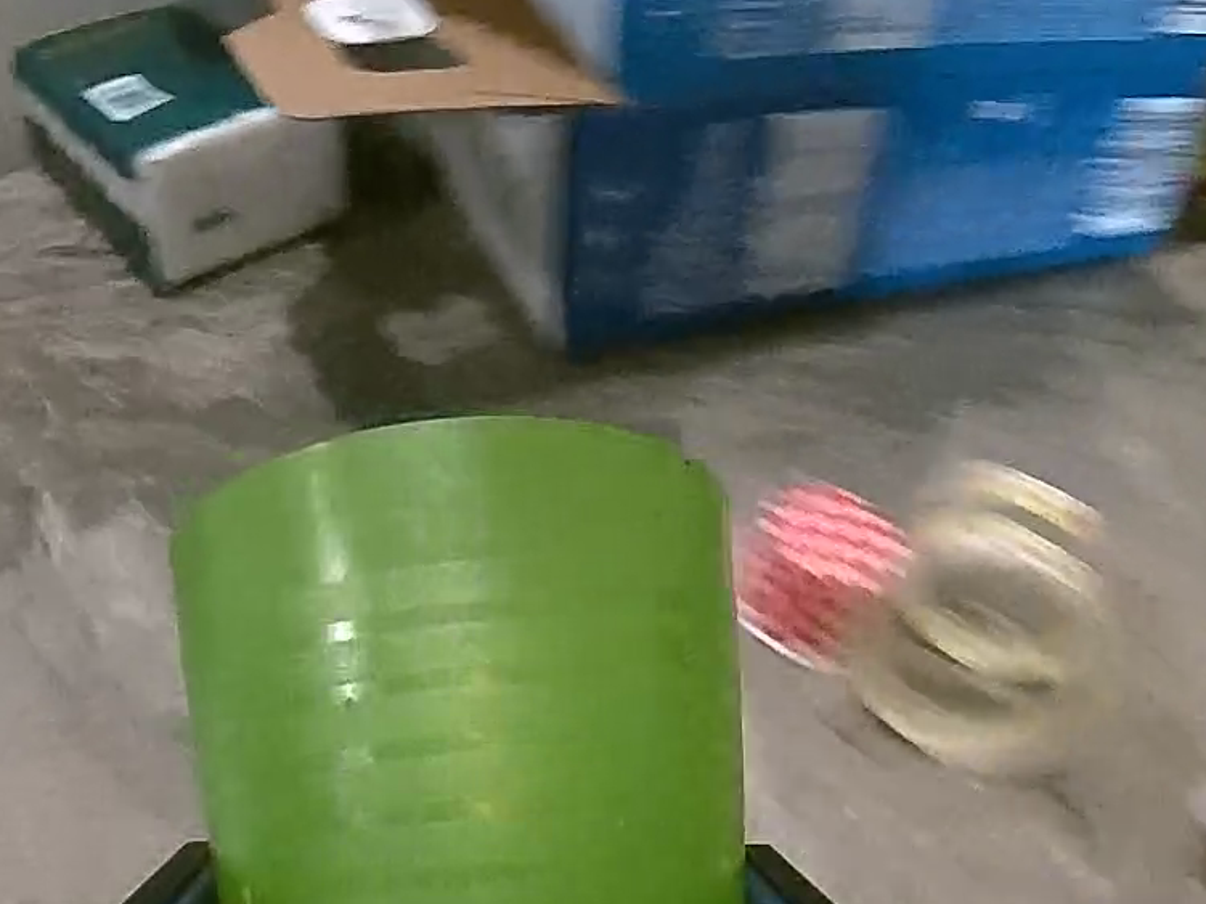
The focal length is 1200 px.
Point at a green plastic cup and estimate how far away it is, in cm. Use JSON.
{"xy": [453, 643], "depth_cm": 11.2}
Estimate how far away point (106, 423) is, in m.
0.404
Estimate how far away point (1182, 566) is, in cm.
36.4
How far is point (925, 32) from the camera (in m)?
0.352
